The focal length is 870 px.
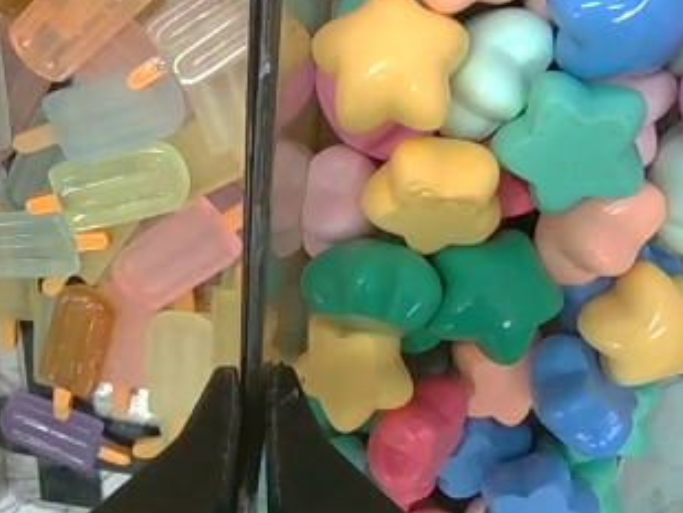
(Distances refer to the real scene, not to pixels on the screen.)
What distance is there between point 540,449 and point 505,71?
79 mm

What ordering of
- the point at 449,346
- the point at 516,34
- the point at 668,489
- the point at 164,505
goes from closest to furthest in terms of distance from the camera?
1. the point at 164,505
2. the point at 516,34
3. the point at 449,346
4. the point at 668,489

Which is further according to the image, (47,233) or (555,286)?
(47,233)

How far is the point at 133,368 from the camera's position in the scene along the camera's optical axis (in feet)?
0.649

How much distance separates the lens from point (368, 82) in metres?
0.136

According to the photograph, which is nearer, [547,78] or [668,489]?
[547,78]

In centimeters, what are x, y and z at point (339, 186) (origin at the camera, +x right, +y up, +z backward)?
(-0.1, 1.2, -15.4)

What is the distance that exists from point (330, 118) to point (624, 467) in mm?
111

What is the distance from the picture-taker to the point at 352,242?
0.512 feet

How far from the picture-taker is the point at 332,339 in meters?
0.162

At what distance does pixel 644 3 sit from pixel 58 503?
18.6 centimetres

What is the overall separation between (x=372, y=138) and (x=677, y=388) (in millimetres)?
92

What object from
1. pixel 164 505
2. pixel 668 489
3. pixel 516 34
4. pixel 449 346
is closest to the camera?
pixel 164 505

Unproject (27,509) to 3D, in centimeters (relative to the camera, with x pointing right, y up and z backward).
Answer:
(-8.6, -6.9, -22.9)

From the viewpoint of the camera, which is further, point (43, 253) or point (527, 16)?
point (43, 253)

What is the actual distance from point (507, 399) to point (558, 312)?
0.065 feet

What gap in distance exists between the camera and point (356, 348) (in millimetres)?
161

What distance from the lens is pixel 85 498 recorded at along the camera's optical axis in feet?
0.732

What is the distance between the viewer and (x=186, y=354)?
0.627 ft

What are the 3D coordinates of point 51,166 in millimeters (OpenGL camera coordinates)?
(-60, 19, -177)

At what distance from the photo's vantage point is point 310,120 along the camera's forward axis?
0.150 metres

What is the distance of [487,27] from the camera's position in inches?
5.50

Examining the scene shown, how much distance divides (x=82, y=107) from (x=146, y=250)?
0.106 ft
